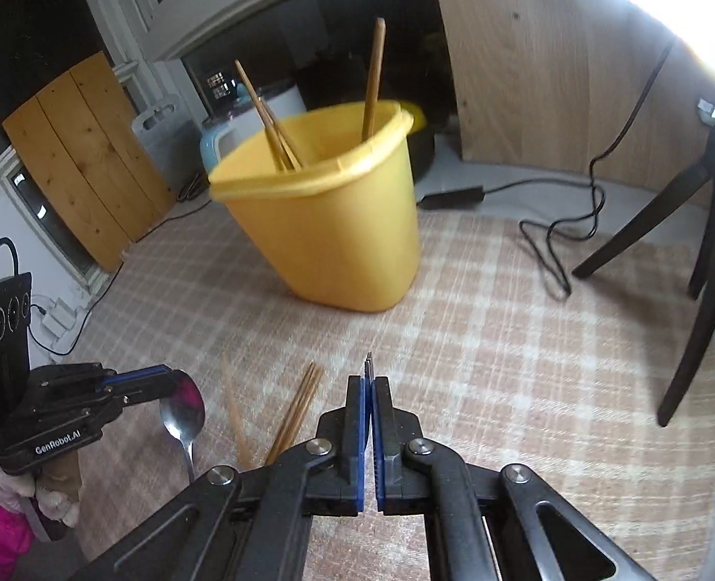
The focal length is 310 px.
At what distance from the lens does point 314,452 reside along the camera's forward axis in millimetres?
75

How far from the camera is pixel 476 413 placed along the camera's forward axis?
187 millimetres

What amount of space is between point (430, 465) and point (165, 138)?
2.600 ft

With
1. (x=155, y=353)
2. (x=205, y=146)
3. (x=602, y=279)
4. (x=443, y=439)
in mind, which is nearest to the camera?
(x=443, y=439)

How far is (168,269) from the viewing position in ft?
1.406

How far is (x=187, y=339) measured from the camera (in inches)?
12.32

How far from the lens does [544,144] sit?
318 millimetres

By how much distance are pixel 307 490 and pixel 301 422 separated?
16.6 centimetres

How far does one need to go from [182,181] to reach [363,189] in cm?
66.8

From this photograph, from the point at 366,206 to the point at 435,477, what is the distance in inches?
5.87

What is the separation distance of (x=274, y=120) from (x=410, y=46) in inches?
12.64

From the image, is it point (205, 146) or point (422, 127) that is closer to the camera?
point (422, 127)

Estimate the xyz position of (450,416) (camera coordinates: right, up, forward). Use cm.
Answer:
(6.2, -8.4, 19.1)

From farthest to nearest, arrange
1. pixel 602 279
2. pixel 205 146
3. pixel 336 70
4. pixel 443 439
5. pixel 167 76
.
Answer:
pixel 167 76
pixel 336 70
pixel 205 146
pixel 602 279
pixel 443 439

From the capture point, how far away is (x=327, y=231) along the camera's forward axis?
0.192m

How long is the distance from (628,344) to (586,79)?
0.986ft

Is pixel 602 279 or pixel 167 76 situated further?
pixel 167 76

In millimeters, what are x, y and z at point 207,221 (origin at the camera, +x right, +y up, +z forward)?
(-259, 121, 490)

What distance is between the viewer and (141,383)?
163 mm

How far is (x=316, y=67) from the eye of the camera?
0.474m

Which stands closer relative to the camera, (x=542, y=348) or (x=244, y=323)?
(x=542, y=348)

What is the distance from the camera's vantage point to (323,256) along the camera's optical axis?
0.717 ft

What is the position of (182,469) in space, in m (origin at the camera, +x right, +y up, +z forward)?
(-0.155, -0.155, 0.211)
